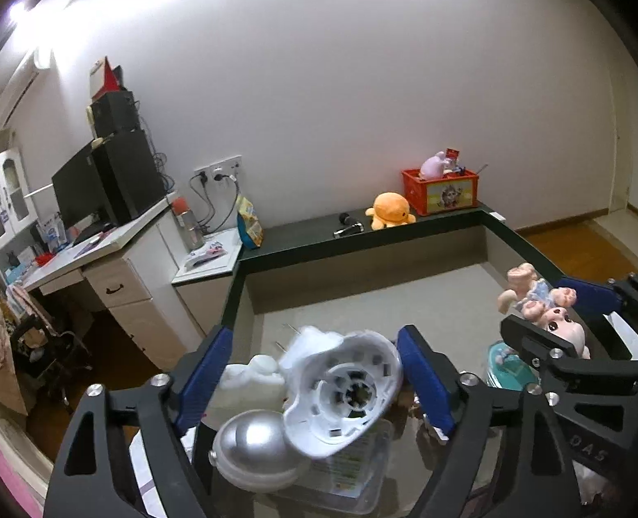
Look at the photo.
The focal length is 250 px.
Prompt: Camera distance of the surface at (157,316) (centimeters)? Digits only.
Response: 80.9

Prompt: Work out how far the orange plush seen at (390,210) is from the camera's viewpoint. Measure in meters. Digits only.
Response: 0.926

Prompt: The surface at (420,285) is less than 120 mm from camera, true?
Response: no

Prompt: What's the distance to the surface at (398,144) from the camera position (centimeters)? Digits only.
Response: 105.8

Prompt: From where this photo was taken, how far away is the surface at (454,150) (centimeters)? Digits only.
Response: 104.8

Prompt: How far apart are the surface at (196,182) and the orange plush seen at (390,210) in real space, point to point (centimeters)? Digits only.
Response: 88.6

